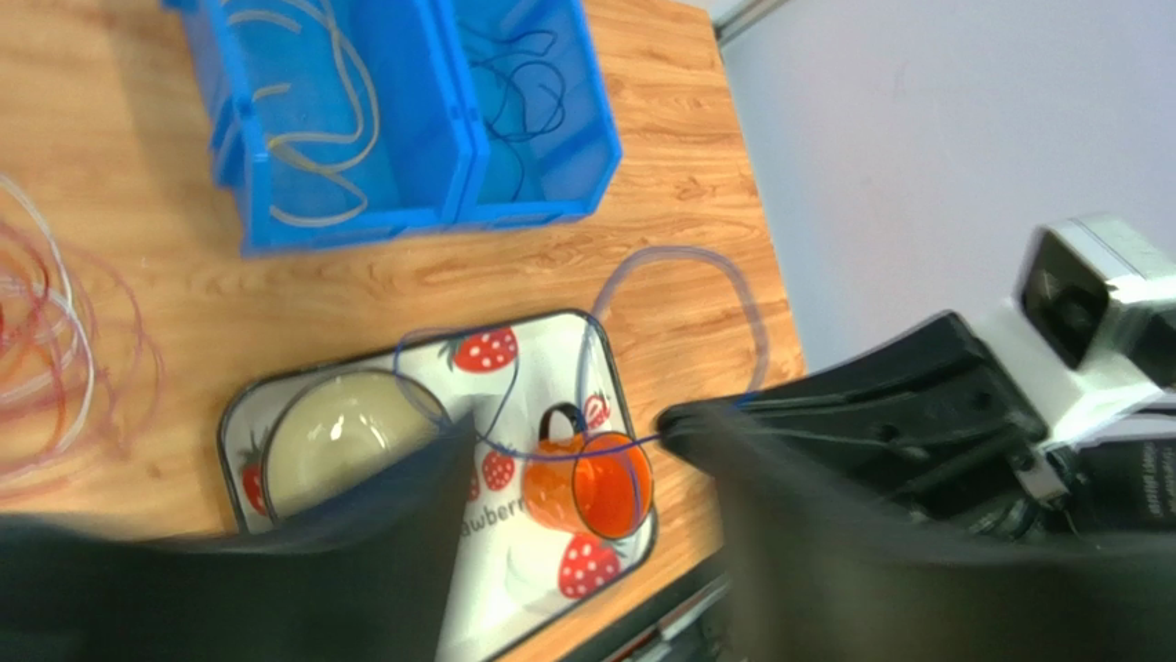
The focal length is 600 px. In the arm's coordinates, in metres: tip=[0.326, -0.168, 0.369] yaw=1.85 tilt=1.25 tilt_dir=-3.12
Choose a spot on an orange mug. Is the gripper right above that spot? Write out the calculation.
Orange mug: at (598, 506)
Spot straight below the gripper: (287, 469)
Gap right in the image ≈ 0.240 m
Gap up in the image ≈ -0.022 m
Image right, in the arm's axes = (cos(yaw), sin(yaw)) = (cos(1.85), sin(1.85)) = (-0.276, 0.961)
Image up, in the arm's axes = (-sin(yaw), cos(yaw)) = (-0.961, -0.276)
Move = gap right × image right + gap up × image up = 0.240 × (-0.276, 0.961) + (-0.022) × (-0.961, -0.276) = (-0.045, 0.237) m
New position = tip + move = (0.326, -0.168) + (-0.045, 0.237) = (0.281, 0.069) m
Length of the move = √((-0.045)² + 0.237²) = 0.241 m
Lined up (within 0.02 m)? 0.241 ≥ 0.02, so no
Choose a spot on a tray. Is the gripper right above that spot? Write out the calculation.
Tray: at (508, 599)
Spot straight below the gripper: (287, 469)
Gap right in the image ≈ 0.190 m
Gap up in the image ≈ -0.100 m
Image right, in the arm's axes = (cos(yaw), sin(yaw)) = (cos(1.85), sin(1.85)) = (-0.276, 0.961)
Image up, in the arm's axes = (-sin(yaw), cos(yaw)) = (-0.961, -0.276)
Move = gap right × image right + gap up × image up = 0.190 × (-0.276, 0.961) + (-0.100) × (-0.961, -0.276) = (0.044, 0.210) m
New position = tip + move = (0.326, -0.168) + (0.044, 0.210) = (0.370, 0.042) m
Length of the move = √(0.044² + 0.210²) = 0.215 m
Lined up (within 0.02 m)? 0.215 ≥ 0.02, so no
